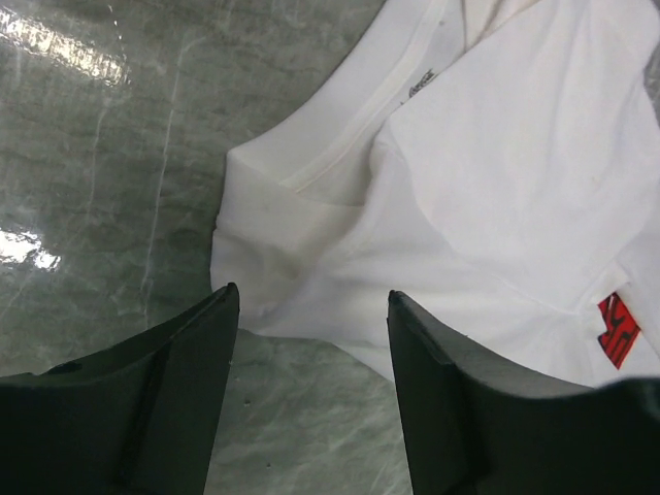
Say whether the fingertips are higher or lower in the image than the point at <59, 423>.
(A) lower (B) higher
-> (B) higher
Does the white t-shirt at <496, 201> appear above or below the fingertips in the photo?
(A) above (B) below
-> (A) above
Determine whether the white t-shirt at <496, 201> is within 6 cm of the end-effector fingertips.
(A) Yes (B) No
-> (B) No
